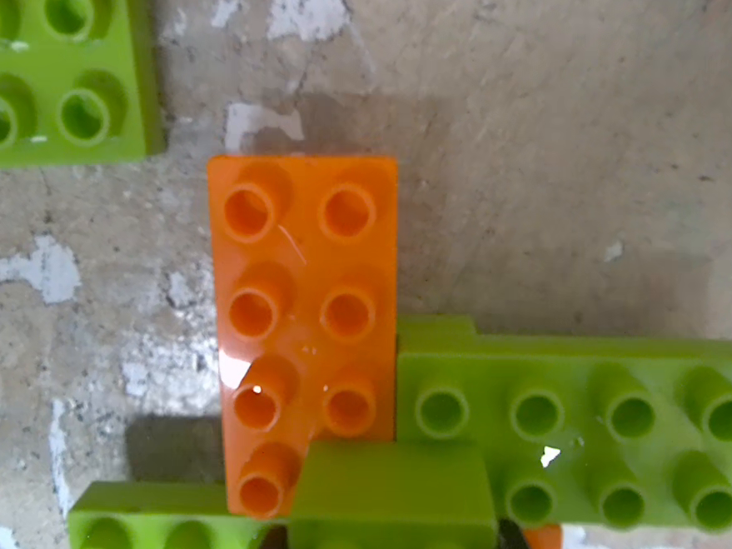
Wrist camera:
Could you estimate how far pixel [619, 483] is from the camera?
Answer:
0.099 metres.
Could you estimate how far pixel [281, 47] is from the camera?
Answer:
0.105 metres.
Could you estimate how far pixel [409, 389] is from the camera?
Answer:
0.100 metres.
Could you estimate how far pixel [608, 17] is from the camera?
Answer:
0.101 metres.
